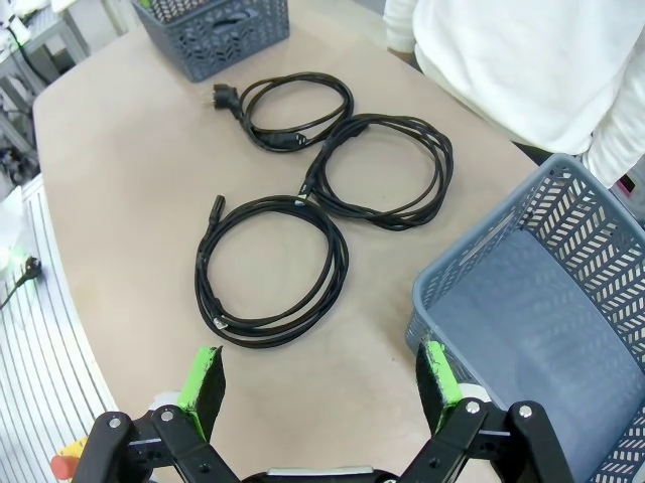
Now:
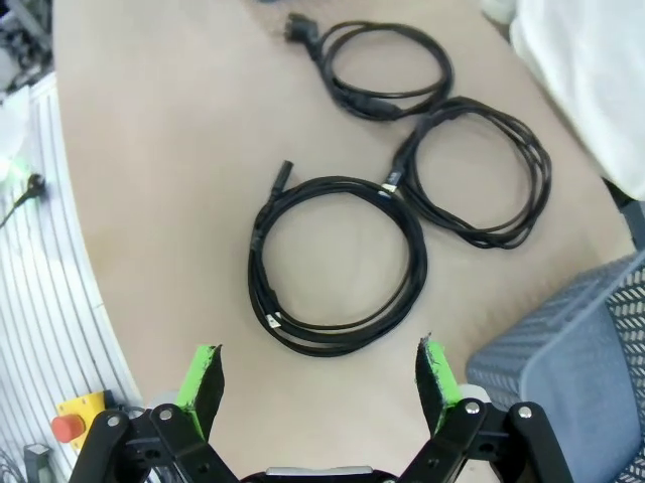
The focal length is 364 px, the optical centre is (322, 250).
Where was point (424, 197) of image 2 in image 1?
[335, 198]
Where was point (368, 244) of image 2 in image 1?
[293, 247]
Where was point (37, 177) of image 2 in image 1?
[34, 260]
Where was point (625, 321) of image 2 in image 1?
[572, 260]
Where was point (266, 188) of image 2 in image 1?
[206, 222]
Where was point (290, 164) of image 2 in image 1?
[222, 197]
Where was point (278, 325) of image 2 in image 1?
[224, 326]
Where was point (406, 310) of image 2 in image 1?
[336, 292]
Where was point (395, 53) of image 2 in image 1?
[302, 97]
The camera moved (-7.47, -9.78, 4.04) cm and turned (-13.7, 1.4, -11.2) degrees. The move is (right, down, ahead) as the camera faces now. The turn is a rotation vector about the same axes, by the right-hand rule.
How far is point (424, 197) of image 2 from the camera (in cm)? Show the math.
Match in image 1: (335, 198)
Lens distortion: small
With the camera's turn undone = (335, 198) rotated by (13.7, -1.4, 11.2) degrees = (346, 108)
Parallax in y = 108 - 197 = -89 px
Pixels from centre = 108 - 250 = -142 px
Depth = (focal length * move down - pixels from centre * move ahead) / parallax = (364 * (-9.78) - (-142) * 4.04) / (-89) = (-3559.92 - (-573.68)) / (-89) = -2986.24 / (-89) = 33.6 cm
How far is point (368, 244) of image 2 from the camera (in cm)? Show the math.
Match in image 1: (293, 247)
Lens distortion: small
With the camera's turn undone = (293, 247) rotated by (13.7, -1.4, 11.2) degrees = (293, 152)
Parallax in y = 152 - 244 = -92 px
Pixels from centre = 152 - 250 = -98 px
Depth = (focal length * move down - pixels from centre * move ahead) / parallax = (364 * (-9.78) - (-98) * 4.04) / (-92) = (-3559.92 - (-395.92)) / (-92) = -3164 / (-92) = 34.4 cm
